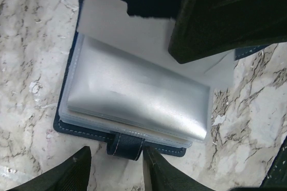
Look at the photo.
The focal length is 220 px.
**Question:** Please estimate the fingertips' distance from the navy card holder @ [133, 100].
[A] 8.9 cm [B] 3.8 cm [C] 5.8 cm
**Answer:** B

